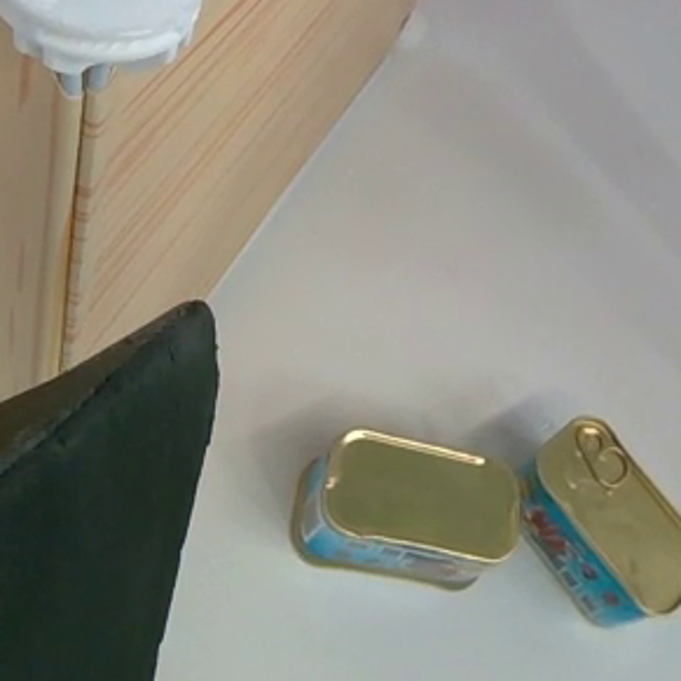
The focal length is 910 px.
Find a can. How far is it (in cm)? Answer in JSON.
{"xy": [623, 551], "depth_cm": 44.7}
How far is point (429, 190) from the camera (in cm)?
58.6
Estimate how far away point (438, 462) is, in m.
0.431
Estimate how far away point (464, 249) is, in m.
0.573
